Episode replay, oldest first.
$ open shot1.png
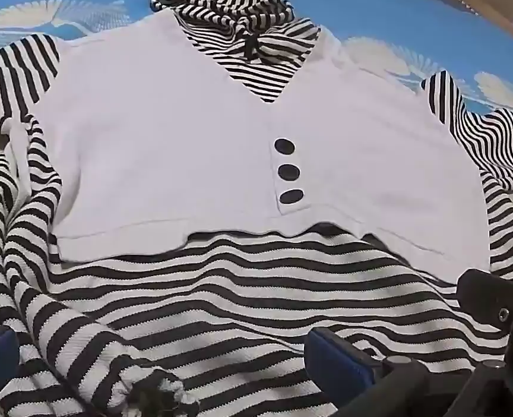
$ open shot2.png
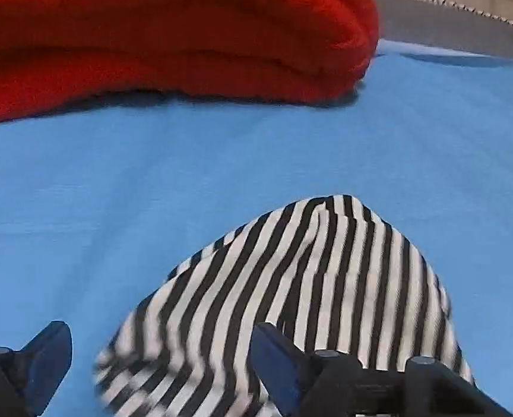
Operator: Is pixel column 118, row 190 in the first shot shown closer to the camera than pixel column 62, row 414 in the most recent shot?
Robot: no
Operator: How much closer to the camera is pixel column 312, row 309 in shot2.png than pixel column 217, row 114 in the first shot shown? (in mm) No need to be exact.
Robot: 159 mm
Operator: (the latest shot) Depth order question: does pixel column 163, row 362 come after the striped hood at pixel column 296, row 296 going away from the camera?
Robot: no
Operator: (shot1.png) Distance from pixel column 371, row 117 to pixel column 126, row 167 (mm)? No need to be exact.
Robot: around 307 mm
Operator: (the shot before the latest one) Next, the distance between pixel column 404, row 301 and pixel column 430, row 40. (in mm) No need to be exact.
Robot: around 761 mm
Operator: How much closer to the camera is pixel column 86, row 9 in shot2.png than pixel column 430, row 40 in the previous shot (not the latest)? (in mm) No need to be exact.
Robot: 536 mm
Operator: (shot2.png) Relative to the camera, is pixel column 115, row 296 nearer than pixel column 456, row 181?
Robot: yes
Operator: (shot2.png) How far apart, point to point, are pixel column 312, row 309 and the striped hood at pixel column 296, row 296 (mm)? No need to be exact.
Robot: around 14 mm
